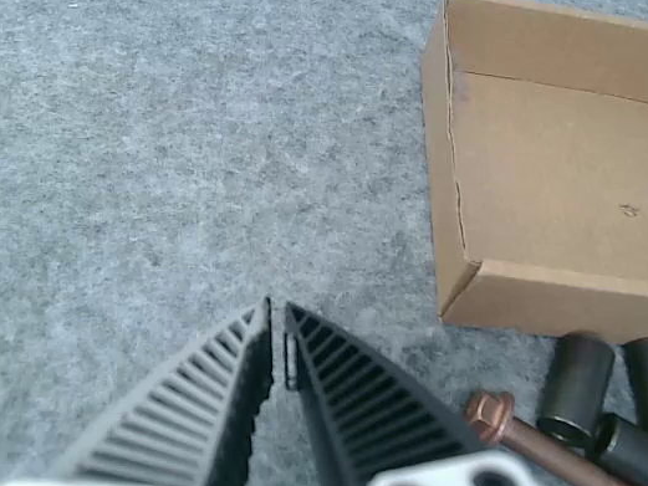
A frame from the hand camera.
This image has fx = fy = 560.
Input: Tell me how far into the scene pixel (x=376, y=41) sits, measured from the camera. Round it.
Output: 12 inches.
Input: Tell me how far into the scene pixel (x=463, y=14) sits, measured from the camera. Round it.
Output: 11 inches.
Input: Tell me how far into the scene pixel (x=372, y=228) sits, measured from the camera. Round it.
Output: 9 inches.
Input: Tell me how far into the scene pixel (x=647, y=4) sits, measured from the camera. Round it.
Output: 14 inches.
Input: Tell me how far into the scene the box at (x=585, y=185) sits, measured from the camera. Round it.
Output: 10 inches.
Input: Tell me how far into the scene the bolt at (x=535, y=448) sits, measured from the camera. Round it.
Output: 7 inches.
